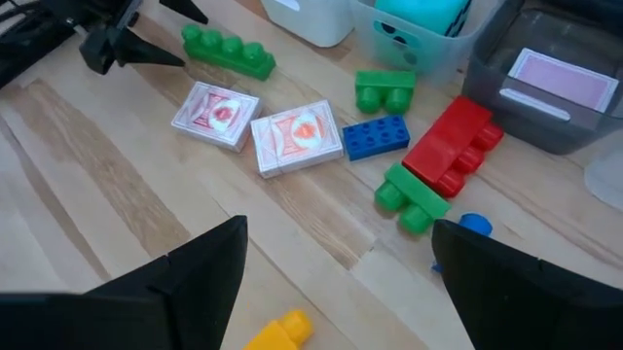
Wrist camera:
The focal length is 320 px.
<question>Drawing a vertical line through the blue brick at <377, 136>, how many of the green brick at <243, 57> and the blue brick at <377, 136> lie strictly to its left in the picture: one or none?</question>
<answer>One.</answer>
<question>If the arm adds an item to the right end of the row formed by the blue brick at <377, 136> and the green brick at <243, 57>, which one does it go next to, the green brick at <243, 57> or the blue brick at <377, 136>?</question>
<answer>The blue brick.</answer>
